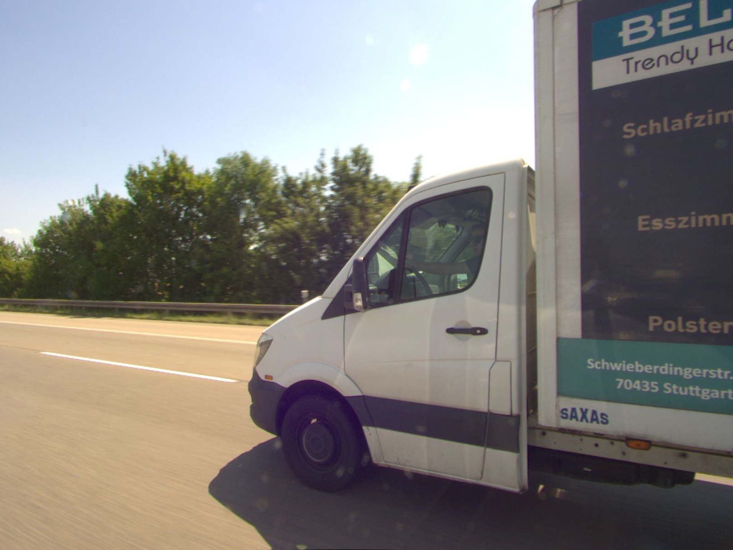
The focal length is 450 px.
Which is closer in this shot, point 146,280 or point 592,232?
point 592,232

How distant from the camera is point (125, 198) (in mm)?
29030

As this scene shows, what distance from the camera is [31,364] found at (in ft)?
27.5

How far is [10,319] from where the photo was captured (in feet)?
64.3

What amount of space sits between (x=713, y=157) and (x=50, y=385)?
807 centimetres

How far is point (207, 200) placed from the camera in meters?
23.8

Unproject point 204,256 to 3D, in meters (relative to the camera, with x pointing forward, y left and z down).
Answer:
(23.29, 8.54, -0.91)

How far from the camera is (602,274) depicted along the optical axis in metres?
2.44

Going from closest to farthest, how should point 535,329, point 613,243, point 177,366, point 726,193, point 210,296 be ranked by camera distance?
point 726,193 → point 613,243 → point 535,329 → point 177,366 → point 210,296

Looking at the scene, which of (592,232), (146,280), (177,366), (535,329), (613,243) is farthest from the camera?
(146,280)

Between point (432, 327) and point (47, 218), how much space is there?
3756 cm

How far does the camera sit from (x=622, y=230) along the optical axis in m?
2.45

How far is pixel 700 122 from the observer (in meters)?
2.15

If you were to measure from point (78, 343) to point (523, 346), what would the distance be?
12544 millimetres

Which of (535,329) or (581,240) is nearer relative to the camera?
(535,329)

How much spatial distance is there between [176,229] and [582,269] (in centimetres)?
2769

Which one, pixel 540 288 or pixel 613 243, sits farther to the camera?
pixel 540 288

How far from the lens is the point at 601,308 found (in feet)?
8.06

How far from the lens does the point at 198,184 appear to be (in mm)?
25175

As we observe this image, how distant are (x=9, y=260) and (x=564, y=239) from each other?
43.2 m

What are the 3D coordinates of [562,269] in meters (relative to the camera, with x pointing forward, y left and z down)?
(2.79, -1.19, -0.03)

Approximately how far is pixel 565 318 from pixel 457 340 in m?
0.63

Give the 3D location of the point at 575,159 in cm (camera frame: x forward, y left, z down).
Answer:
(264, -118, -63)
